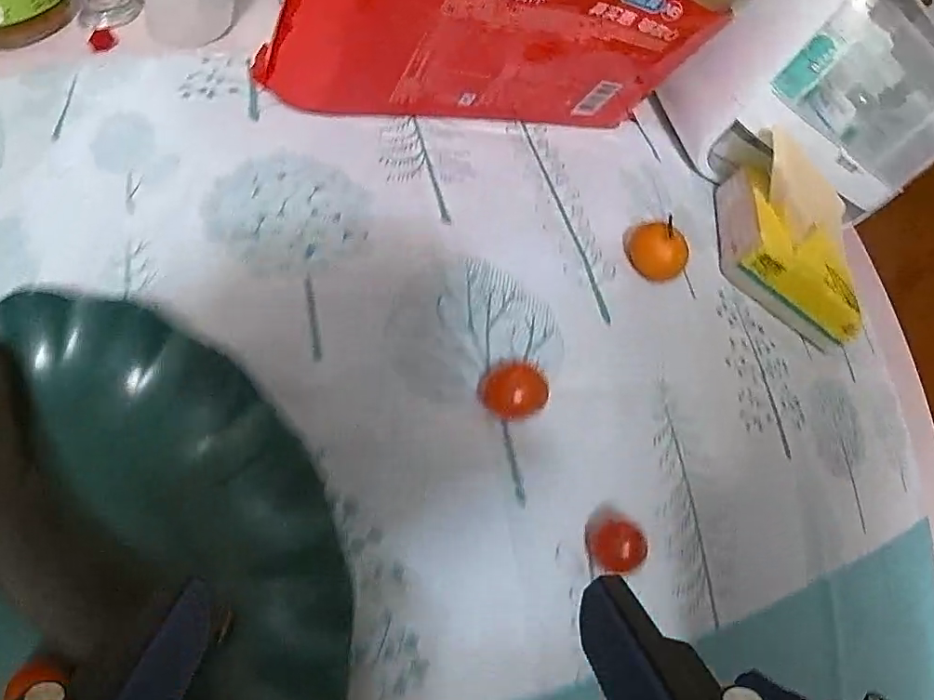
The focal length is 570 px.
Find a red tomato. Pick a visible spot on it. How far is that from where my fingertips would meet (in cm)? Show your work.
Where the fingertips would meet: at (386, 582), depth ≈ 13.1 cm
Red tomato: at (512, 388), depth ≈ 24.8 cm
Ahead = object depth - fingertip depth = 24.8 - 13.1 = 11.7 cm
Right of the fingertips ≈ 5.5 cm
Down from the fingertips ≈ -5.5 cm
Total distance = √(ahead² + right² + down²) = √(11.7² + 5.5² + (-5.5)²) = 14.0 cm
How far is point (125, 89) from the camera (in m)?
0.273
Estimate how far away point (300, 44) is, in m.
0.250
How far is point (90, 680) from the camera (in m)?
0.072
